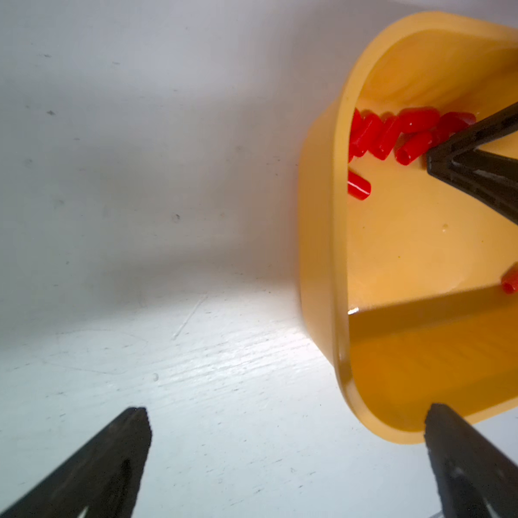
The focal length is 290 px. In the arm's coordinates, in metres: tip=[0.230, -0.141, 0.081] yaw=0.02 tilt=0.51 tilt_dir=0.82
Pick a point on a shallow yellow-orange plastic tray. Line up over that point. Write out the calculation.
Shallow yellow-orange plastic tray: at (421, 333)
Where the gripper would land: (243, 338)
Error right in the image ≈ 0.120 m
Error up in the image ≈ -0.011 m
Image right, in the arm's axes = (cos(yaw), sin(yaw)) = (cos(0.02), sin(0.02)) = (1.000, 0.020)
Image up, in the arm's axes = (-sin(yaw), cos(yaw)) = (-0.020, 1.000)
Move = error right × image right + error up × image up = 0.120 × (1.000, 0.020) + (-0.011) × (-0.020, 1.000) = (0.120, -0.009) m
Target = tip + move = (0.230, -0.141) + (0.120, -0.009) = (0.350, -0.150) m
Length of the move = √(0.120² + (-0.009)²) = 0.120 m
Lined up before the move (within 0.02 m)? 0.120 ≥ 0.02, so no
